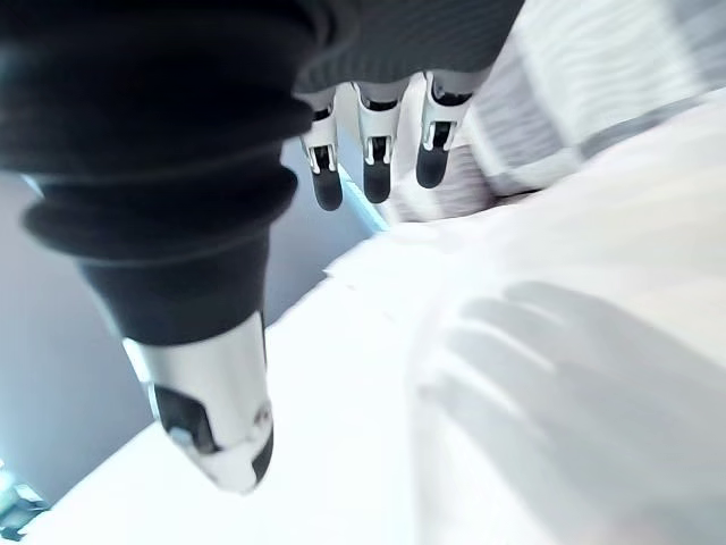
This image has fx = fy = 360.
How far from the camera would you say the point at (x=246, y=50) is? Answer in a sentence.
I'd estimate 48 mm.
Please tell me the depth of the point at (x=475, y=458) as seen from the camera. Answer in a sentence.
I'd say 174 mm.
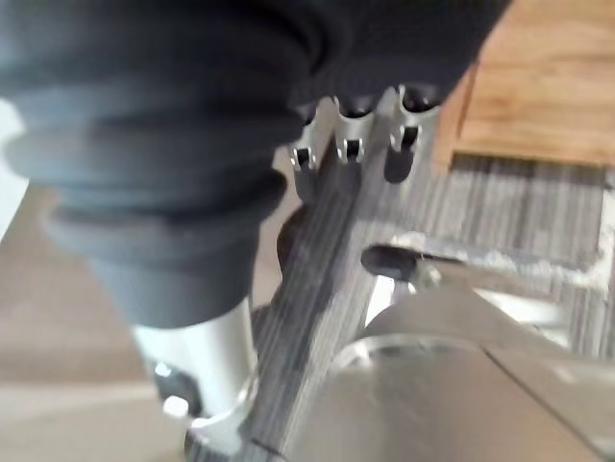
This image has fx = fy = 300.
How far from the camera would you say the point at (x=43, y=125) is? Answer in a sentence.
I'd estimate 62 mm.
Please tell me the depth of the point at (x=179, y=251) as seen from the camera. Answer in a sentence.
I'd say 70 mm.
